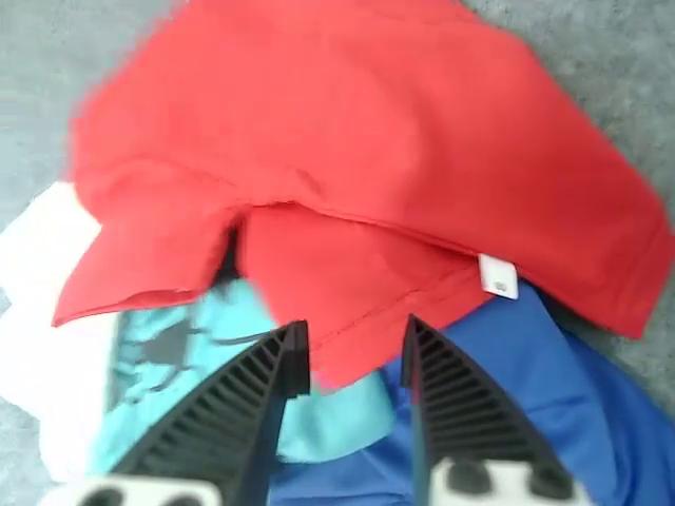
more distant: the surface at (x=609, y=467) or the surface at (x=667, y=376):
surface at (x=667, y=376)
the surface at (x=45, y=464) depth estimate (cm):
30
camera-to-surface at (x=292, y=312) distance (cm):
17
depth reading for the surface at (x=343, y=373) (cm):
16
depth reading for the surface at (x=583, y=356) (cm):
21
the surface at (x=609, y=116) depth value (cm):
22
